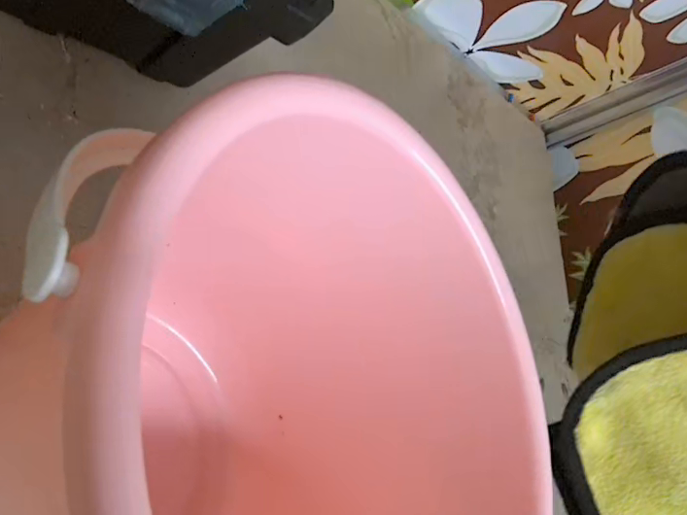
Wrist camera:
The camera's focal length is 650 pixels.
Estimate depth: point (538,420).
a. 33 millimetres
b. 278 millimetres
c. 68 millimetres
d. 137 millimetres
b.
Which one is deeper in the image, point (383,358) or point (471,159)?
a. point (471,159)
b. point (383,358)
a.
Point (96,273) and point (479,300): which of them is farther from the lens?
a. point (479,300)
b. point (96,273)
a.
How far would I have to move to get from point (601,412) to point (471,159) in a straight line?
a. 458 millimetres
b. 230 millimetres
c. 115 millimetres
a.
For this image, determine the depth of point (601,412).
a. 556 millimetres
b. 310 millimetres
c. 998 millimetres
b.
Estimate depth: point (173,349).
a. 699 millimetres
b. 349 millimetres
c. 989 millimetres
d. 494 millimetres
b.
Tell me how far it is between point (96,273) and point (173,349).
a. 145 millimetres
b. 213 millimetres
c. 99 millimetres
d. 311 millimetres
b.
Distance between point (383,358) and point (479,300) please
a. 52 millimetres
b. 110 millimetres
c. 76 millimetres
a.
